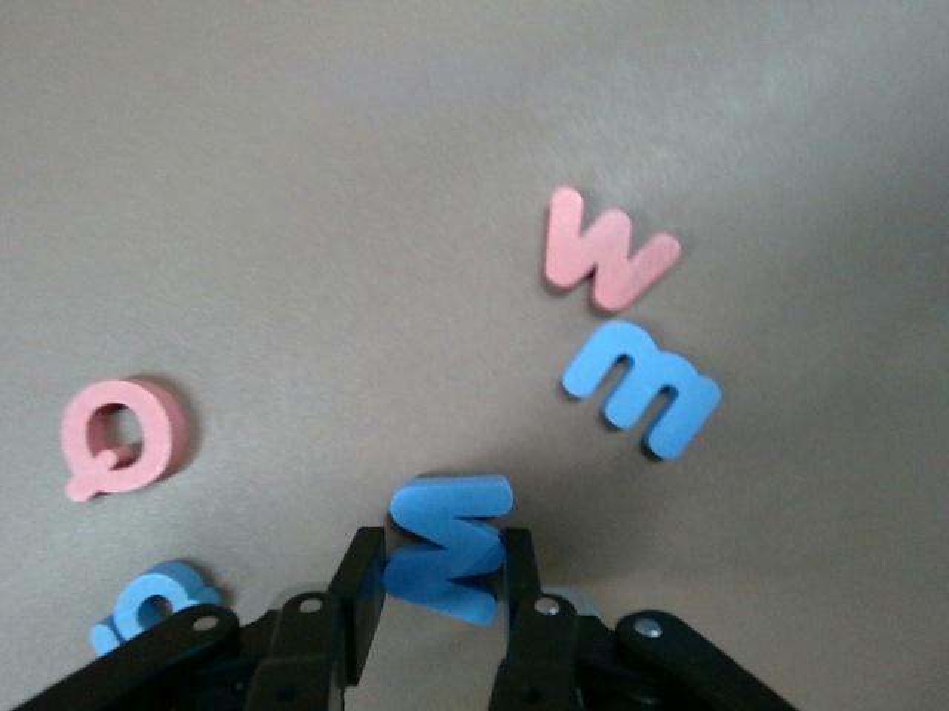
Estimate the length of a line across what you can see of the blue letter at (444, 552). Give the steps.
Actual size ≈ 3.6 cm
Edges: (437, 610), (455, 477)
Apparent size = √((455 - 437)² + (610 - 477)²) = 134 px
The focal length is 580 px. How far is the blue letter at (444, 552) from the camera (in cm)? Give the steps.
Distance from the camera = focal length × actual size / apparent size = 580 × 3.6 / 134 = 15.6 cm
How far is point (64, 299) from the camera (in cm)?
16.5
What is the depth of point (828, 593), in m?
0.154
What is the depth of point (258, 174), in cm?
16.0
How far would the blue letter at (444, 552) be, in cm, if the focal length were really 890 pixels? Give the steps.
Distance from the camera = focal length × actual size / apparent size = 890 × 3.6 / 134 = 23.9 cm
